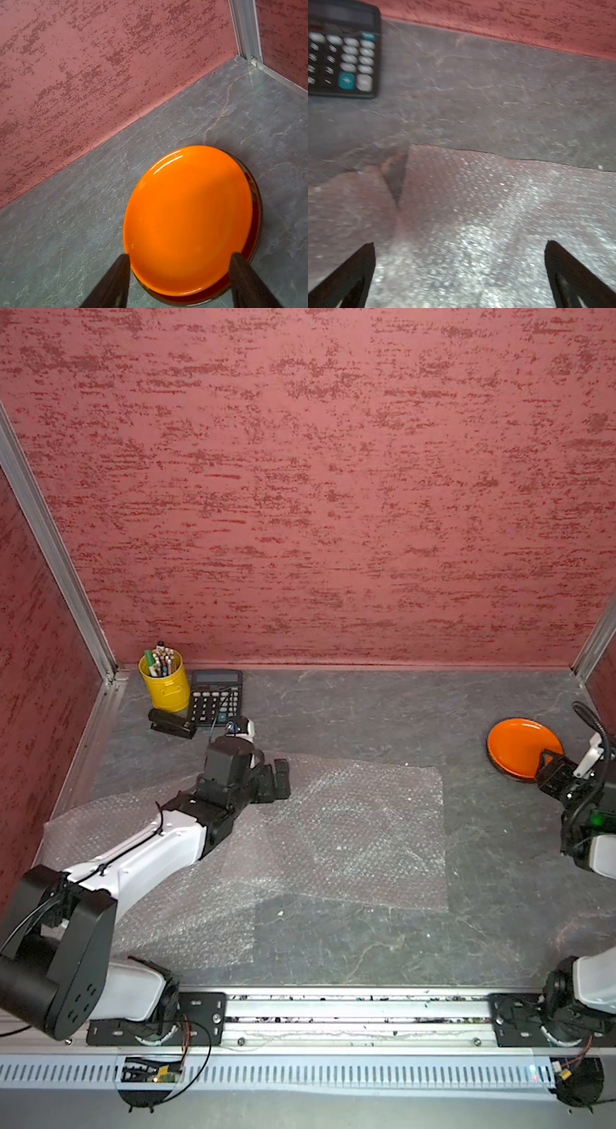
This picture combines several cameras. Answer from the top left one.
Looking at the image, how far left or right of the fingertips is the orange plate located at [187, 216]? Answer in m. right: 0.011
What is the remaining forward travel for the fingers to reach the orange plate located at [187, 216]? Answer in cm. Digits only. 10.1
